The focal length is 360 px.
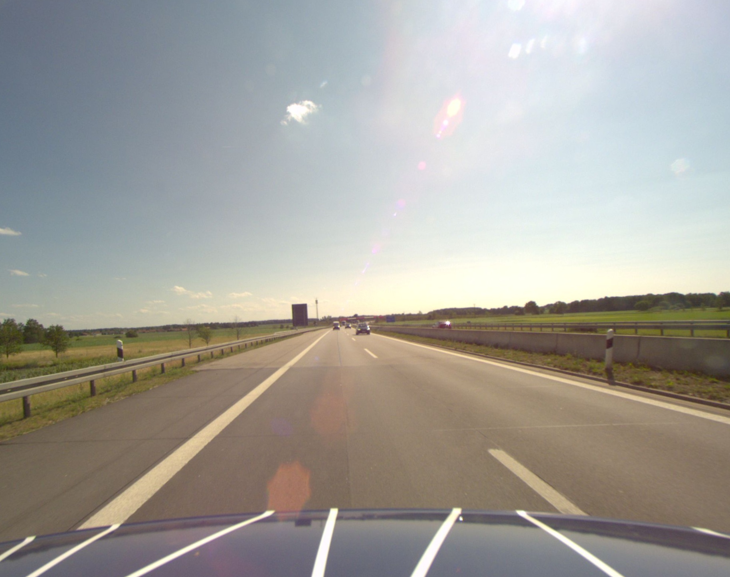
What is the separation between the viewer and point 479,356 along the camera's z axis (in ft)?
54.8

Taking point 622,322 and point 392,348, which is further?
point 622,322

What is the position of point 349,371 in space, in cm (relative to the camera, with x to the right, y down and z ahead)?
(-57, 286, 1225)

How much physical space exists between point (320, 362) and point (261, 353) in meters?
7.42

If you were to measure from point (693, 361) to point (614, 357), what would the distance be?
2.32 m

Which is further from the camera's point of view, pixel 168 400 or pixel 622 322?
pixel 622 322

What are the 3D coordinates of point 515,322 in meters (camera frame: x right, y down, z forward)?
(17.58, 4.23, 44.57)

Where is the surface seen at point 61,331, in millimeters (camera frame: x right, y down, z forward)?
(-64817, 8960, 71393)

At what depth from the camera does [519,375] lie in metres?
10.7

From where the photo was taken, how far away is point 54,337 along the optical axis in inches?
2799

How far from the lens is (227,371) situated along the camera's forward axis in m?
12.8

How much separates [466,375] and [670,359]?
4.60 meters

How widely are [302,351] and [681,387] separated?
674 inches

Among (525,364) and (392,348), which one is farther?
(392,348)

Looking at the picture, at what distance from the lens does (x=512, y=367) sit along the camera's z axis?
12.6m

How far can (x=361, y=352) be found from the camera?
20.4 meters

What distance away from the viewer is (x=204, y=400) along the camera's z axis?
25.5 ft

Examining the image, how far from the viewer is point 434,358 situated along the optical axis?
16.2 m

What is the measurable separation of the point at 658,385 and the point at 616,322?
24339 millimetres

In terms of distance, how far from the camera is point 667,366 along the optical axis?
9.04m

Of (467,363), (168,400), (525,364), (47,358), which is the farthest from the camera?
(47,358)

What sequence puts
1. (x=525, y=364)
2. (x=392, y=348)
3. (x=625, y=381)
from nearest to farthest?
1. (x=625, y=381)
2. (x=525, y=364)
3. (x=392, y=348)

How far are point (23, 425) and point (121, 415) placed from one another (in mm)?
1625
